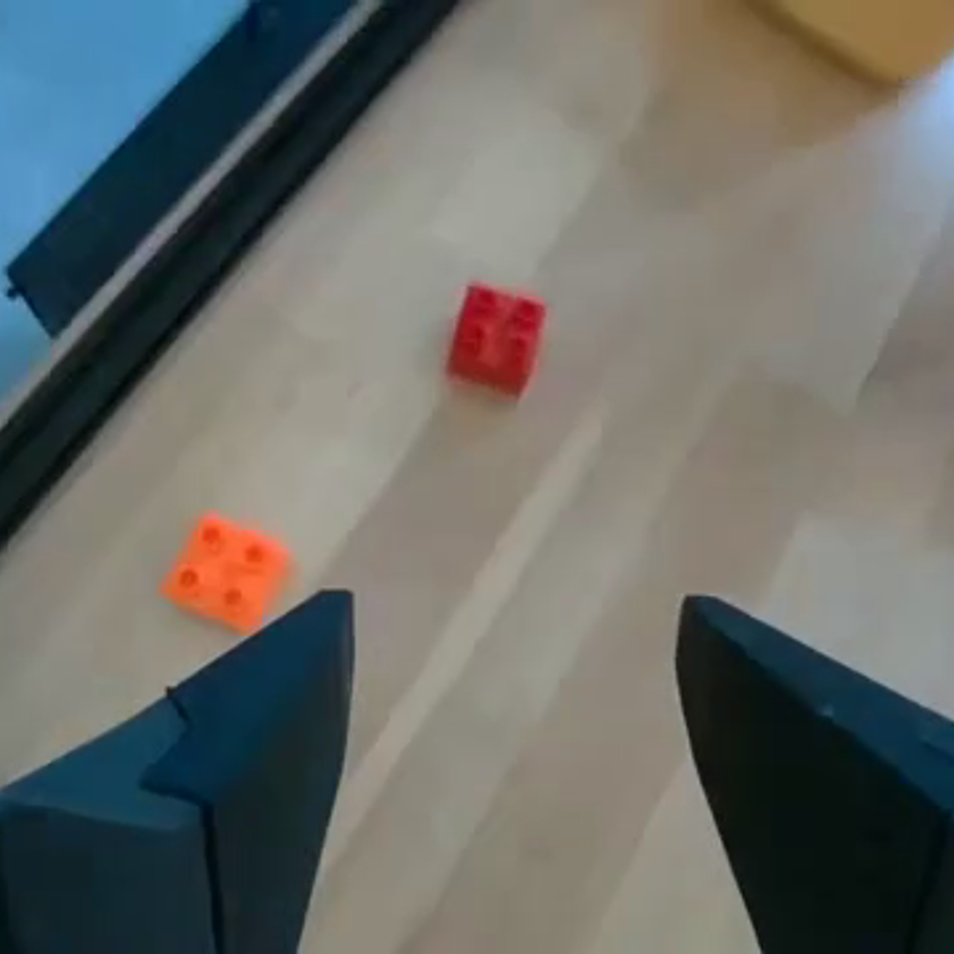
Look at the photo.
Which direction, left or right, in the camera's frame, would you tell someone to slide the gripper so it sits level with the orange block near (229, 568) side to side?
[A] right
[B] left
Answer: B
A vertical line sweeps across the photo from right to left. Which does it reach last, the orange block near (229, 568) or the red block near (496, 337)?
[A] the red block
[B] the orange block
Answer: B
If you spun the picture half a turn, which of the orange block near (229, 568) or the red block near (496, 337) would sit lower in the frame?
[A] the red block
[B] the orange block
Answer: A
